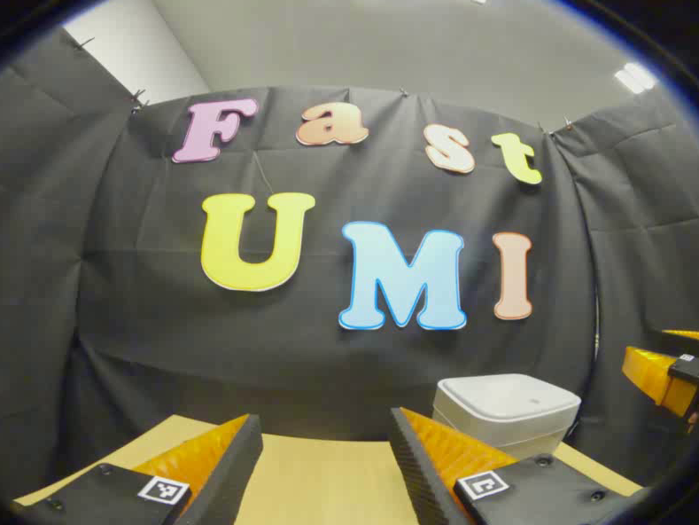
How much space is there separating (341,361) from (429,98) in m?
1.07

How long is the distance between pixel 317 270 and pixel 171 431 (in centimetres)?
65.4

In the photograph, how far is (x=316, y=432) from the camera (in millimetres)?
662

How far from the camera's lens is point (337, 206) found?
780mm

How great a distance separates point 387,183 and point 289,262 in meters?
0.38

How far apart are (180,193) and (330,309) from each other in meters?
0.60

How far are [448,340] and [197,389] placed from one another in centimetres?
72.3

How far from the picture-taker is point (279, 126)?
805 mm

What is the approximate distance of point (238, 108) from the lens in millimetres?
808

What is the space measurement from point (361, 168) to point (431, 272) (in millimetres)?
394

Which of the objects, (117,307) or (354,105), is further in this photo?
(354,105)

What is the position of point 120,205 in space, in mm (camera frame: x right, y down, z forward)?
(-741, -246, 698)

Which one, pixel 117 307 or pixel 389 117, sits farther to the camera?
pixel 389 117

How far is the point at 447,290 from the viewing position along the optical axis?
28.92 inches

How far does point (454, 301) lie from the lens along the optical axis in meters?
0.73

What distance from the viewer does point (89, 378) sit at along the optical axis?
57.3cm

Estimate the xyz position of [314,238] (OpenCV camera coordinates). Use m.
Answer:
(-0.094, -0.072, 0.752)

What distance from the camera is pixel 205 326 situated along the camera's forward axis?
67.2cm

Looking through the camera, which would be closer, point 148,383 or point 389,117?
point 148,383

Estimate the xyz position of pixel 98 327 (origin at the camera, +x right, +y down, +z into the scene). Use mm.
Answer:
(-794, 209, 616)

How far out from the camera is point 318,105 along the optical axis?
2.736 feet
